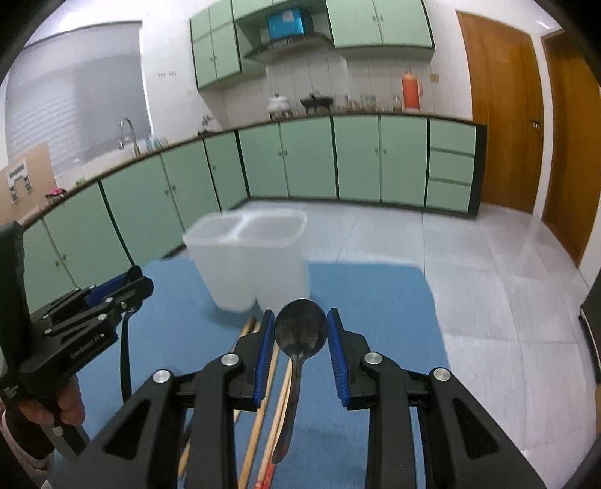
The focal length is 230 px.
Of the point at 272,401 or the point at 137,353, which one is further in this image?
the point at 137,353

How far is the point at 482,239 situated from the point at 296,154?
1609 mm

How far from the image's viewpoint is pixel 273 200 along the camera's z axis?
219.9 cm

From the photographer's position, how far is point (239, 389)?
0.064 meters

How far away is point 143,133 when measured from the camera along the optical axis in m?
1.490

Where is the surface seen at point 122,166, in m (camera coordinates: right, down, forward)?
(-1.095, -0.555, 1.024)

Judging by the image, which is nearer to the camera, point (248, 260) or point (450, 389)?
point (450, 389)

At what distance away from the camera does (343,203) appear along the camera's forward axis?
1.943m

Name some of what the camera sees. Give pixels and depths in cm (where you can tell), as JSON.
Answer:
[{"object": "metal spoon", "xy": [301, 331], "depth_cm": 11.1}, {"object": "blue mat", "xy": [375, 293], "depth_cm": 31.7}, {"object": "red-tipped utensil", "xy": [262, 477]}]

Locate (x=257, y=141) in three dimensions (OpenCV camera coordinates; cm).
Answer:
(-39.1, -103.8, 188.8)

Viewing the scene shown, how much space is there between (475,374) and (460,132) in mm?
1507

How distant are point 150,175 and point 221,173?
0.720 meters

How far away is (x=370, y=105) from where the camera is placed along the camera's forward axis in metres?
1.444

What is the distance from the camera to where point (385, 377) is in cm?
6.4

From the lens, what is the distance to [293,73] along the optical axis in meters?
1.824

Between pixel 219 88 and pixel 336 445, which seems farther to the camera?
pixel 219 88

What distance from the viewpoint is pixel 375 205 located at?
1.818m

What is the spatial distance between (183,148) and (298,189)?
1.057 m
